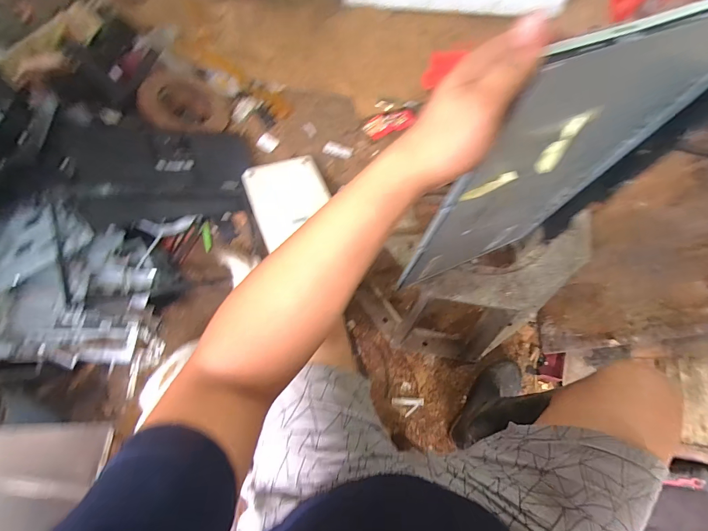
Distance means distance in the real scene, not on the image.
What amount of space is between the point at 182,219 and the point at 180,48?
0.59m

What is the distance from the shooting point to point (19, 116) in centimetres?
80.7

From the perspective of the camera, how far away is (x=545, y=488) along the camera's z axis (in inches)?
16.43

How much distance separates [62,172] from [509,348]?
45.91 inches

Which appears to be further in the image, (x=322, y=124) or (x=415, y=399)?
(x=322, y=124)

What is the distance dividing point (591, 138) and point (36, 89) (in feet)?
4.23

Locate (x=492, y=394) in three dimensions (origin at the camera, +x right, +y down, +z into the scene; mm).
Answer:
(329, 308, 820)

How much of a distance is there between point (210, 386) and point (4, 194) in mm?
830

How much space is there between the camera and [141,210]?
89.2 cm

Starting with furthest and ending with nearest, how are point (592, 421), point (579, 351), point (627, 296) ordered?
point (579, 351)
point (627, 296)
point (592, 421)

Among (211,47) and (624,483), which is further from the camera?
(211,47)

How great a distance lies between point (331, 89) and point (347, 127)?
19.2 centimetres

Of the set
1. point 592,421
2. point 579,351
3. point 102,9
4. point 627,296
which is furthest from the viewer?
point 102,9

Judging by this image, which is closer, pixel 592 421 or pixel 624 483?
pixel 624 483

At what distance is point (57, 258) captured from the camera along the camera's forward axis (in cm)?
73.7

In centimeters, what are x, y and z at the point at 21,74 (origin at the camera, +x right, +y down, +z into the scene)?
(-86.7, -49.9, 89.8)

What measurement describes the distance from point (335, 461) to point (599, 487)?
30.4cm

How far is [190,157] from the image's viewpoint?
0.96 metres

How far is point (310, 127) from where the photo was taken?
114.2 centimetres

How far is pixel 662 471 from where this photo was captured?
1.314 ft

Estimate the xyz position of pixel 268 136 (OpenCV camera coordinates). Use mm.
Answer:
(-280, -423, 1128)

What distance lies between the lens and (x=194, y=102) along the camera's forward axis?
42.78 inches

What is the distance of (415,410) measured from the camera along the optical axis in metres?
0.86
